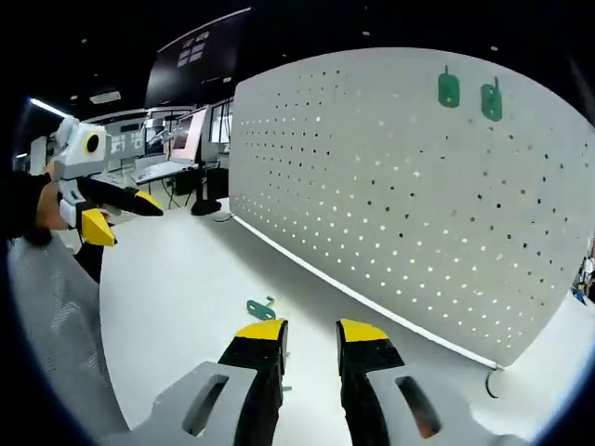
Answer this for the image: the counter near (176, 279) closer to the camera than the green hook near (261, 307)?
Nope
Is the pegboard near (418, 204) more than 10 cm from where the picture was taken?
Yep
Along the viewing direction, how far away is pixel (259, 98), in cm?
Approx. 33.3 cm
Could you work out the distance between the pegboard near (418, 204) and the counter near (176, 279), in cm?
Approx. 36.9 cm
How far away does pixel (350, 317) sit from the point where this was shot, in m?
Approx. 0.253 m
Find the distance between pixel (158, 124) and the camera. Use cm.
Approx. 359.0 cm
